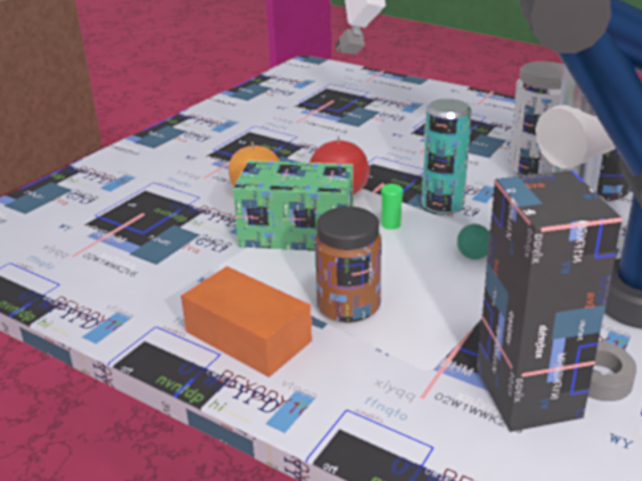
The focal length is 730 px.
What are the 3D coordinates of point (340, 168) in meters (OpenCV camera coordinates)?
(0.022, -0.081, 0.826)

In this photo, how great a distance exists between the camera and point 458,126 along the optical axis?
815 mm

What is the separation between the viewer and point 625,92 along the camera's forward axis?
579 mm

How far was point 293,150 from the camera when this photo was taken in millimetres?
1047

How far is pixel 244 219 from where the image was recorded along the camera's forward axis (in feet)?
2.667

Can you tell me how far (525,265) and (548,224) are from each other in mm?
38

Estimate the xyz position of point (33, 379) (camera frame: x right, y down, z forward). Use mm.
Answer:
(-724, 349, 1941)

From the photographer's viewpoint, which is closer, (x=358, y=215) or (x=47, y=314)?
(x=358, y=215)

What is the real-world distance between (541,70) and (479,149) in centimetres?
17.1

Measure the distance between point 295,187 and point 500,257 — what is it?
295mm

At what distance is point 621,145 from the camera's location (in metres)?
0.612

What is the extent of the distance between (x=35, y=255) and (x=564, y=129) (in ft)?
1.955

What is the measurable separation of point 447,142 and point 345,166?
0.121 m

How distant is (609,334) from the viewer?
68.5cm

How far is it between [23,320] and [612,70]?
59.2 centimetres

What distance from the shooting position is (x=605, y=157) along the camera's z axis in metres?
0.861

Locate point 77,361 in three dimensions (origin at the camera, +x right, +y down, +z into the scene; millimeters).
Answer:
(-226, 111, 711)

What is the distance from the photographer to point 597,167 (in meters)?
0.784

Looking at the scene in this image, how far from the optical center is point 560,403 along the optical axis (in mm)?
584
